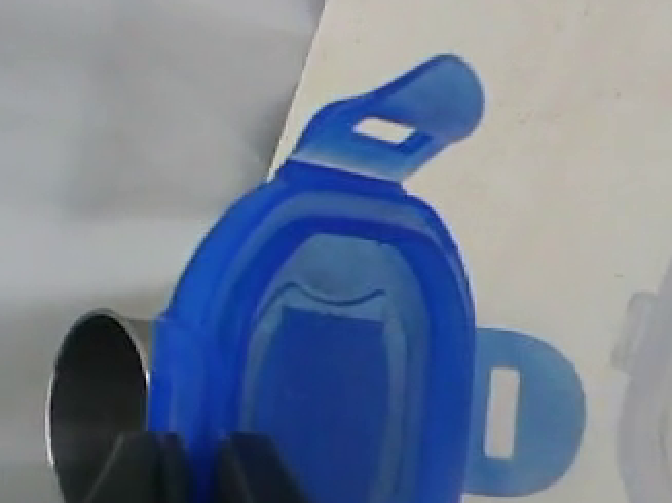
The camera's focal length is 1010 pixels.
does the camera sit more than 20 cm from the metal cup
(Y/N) Y
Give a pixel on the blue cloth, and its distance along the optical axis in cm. not visible
